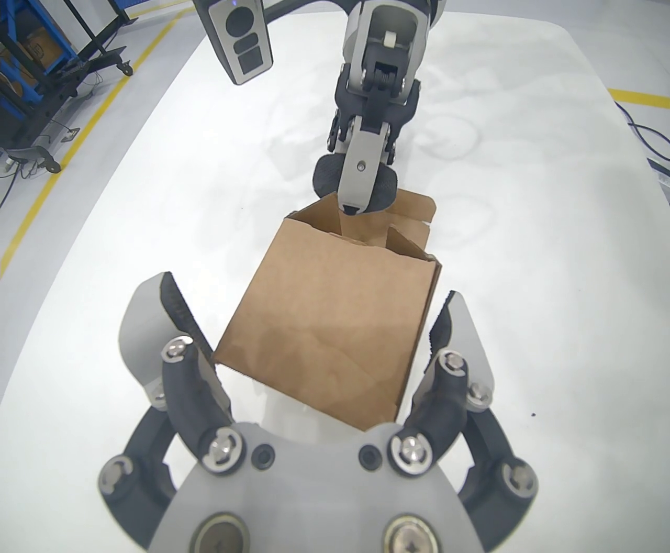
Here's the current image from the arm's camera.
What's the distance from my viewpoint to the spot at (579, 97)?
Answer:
26.3 cm.
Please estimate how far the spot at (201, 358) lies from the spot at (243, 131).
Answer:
29.6 cm.
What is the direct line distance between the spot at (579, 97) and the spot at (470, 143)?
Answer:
17.4 cm.
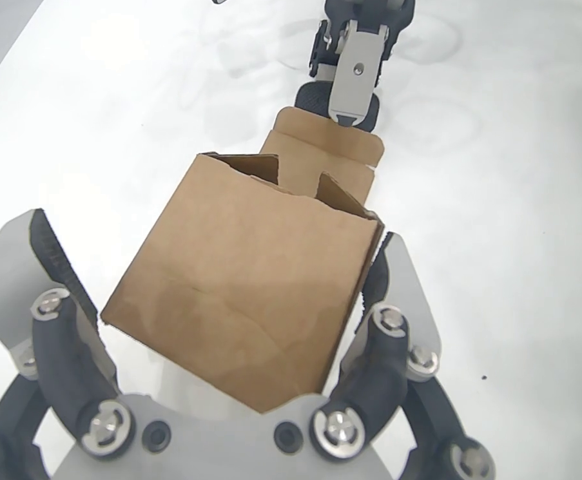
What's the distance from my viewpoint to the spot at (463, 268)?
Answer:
20.8 cm.
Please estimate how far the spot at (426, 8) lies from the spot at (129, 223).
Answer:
33.5 cm.
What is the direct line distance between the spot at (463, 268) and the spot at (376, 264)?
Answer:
11.6 cm.
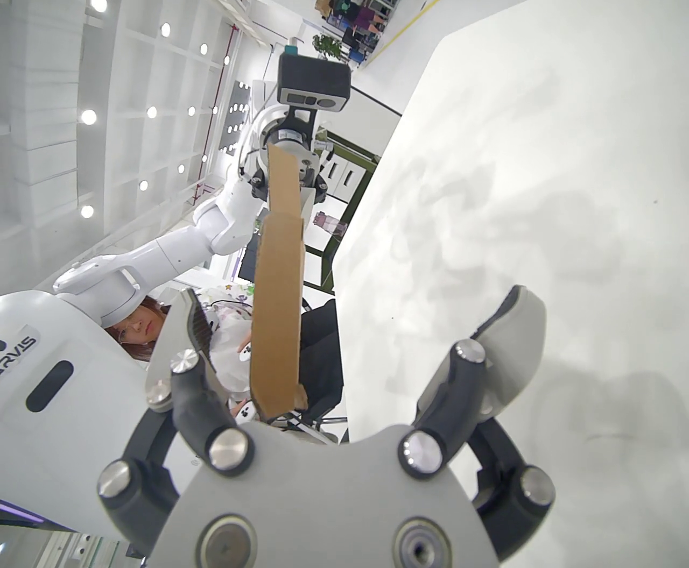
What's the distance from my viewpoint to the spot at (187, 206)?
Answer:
597.3 cm.
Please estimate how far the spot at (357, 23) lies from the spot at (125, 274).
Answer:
378.2 cm.
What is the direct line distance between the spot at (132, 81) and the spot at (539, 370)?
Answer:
568.4 cm.
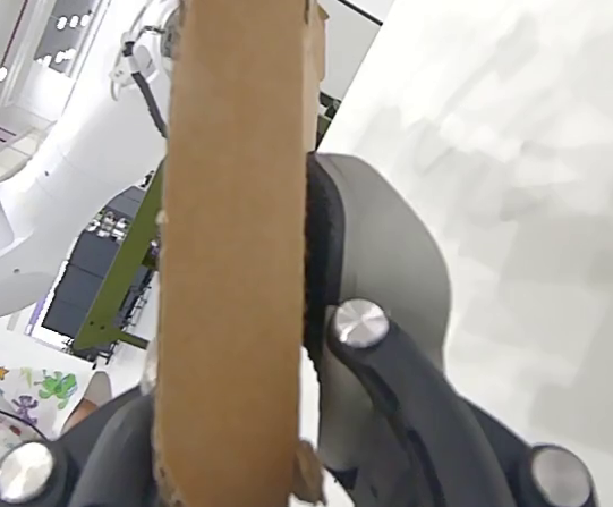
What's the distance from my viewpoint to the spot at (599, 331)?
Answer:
21.4 cm.
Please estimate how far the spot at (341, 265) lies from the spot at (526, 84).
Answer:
27.8 cm.
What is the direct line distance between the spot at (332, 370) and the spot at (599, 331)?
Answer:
16.9 cm.
